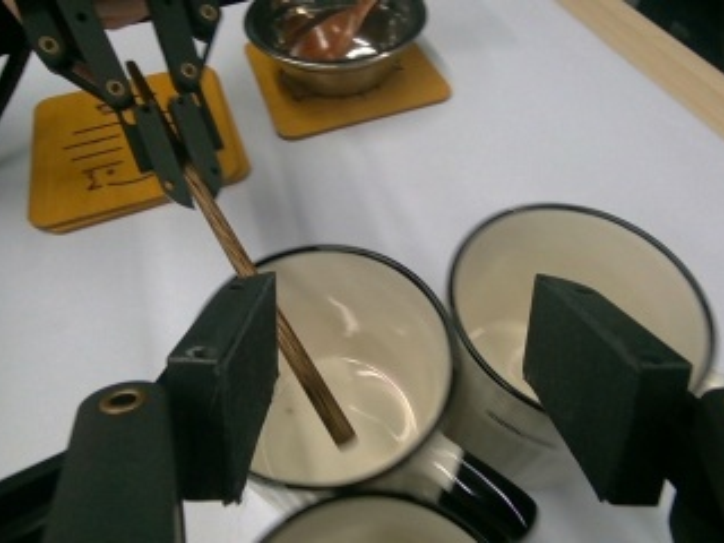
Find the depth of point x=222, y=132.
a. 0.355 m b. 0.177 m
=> a.
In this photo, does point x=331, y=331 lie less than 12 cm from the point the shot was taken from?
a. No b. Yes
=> a.
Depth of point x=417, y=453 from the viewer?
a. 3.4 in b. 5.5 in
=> b.
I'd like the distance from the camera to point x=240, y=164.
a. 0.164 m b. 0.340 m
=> b.
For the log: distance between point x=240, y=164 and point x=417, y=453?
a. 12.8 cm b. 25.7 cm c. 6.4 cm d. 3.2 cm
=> b.
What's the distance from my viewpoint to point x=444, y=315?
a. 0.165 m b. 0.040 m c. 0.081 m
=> a.
